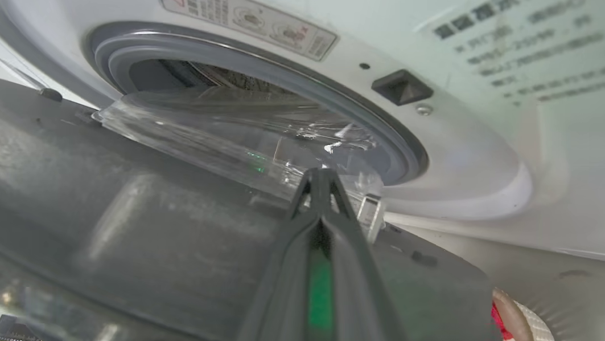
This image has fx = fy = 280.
[INFO] farther item, pixel 513,260 vs pixel 567,332: pixel 513,260
[INFO] depth order pixel 453,201 vs pixel 545,258 - farther: pixel 545,258
[INFO] Euclidean distance pixel 567,332 to pixel 513,260: 12.0 cm
[INFO] foreground pick, pixel 472,203 vs pixel 544,327: pixel 472,203
[INFO] estimated depth of pixel 520,180: 20.4 cm
[INFO] line length pixel 520,180 to pixel 544,327: 31.5 cm
